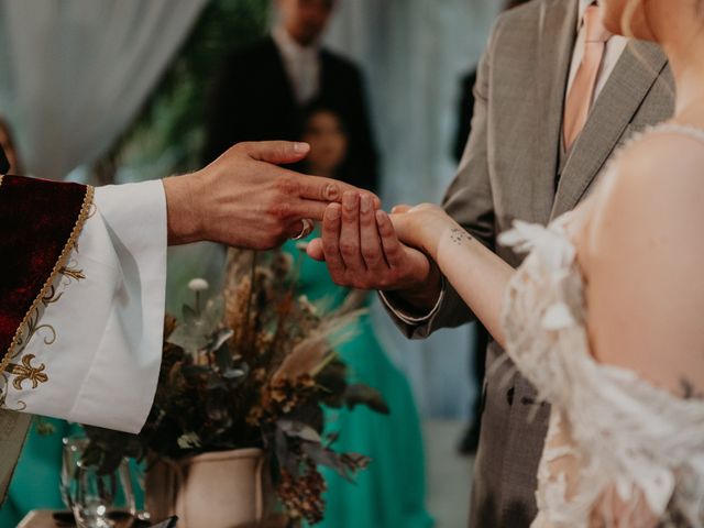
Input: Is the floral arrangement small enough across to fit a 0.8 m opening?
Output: Yes.
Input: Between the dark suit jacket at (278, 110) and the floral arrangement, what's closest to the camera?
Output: The floral arrangement.
